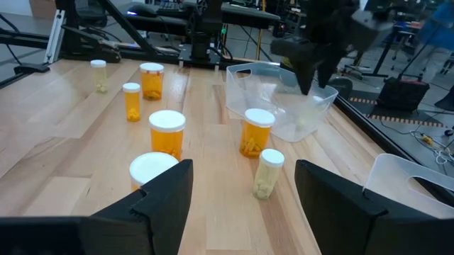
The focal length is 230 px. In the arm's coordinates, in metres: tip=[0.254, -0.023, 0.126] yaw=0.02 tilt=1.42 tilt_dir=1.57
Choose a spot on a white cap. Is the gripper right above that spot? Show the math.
White cap: pixel (167, 120)
Spot straight below the gripper: below the image
Gap right in the image ≈ -0.076 m
Gap up in the image ≈ 0.177 m
Image right, in the arm's axes = (cos(yaw), sin(yaw)) = (cos(0.02), sin(0.02)) = (1.000, 0.020)
Image up, in the arm's axes = (-sin(yaw), cos(yaw)) = (-0.020, 1.000)
Move = gap right × image right + gap up × image up = -0.076 × (1.000, 0.020) + 0.177 × (-0.020, 1.000) = (-0.080, 0.175) m
Goal = tip + move = (0.254, -0.023) + (-0.080, 0.175) = (0.174, 0.152) m
Distance to move = √((-0.080)² + 0.175²) = 0.192 m
Lined up (within 0.02 m)? 0.192 ≥ 0.02, so no
